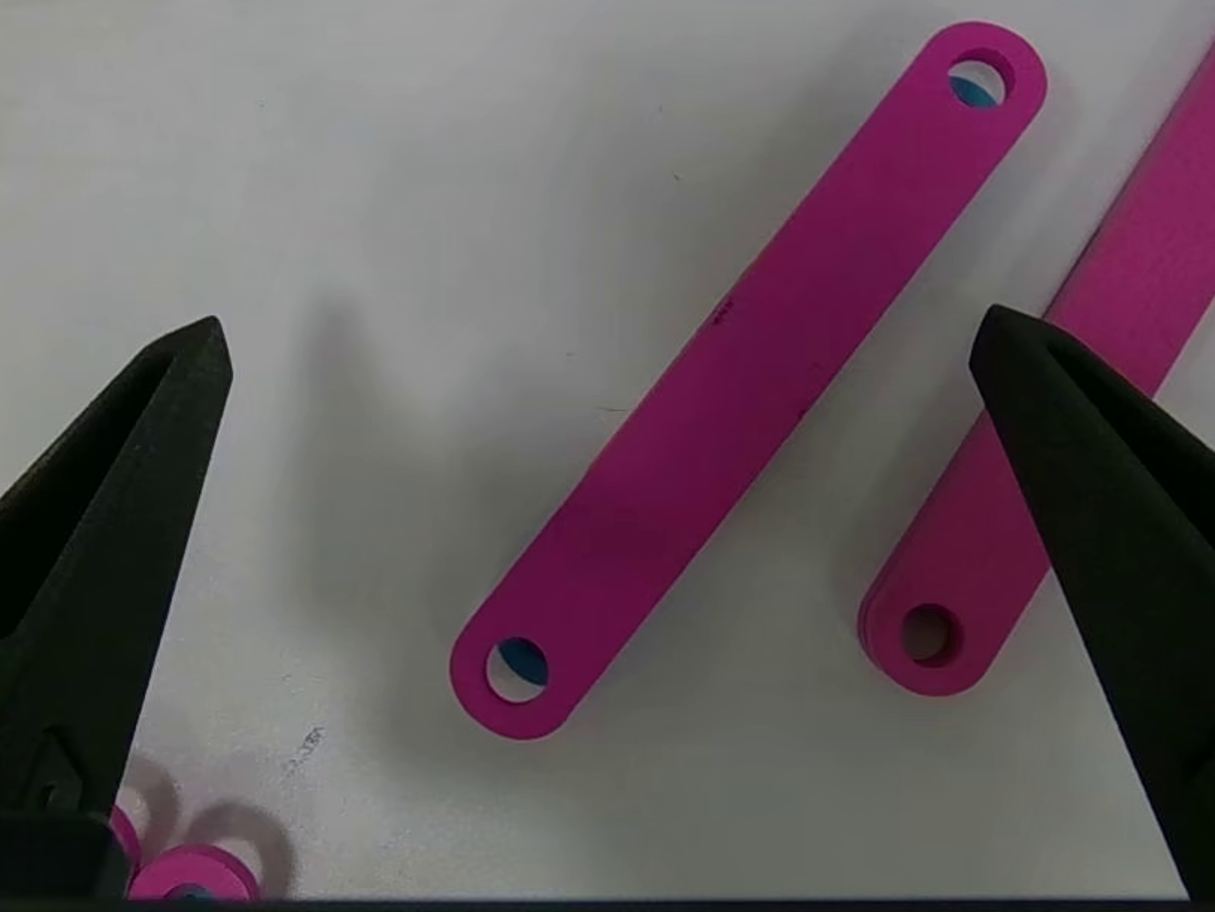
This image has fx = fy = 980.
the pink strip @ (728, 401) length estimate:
131 mm
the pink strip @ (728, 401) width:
19 mm
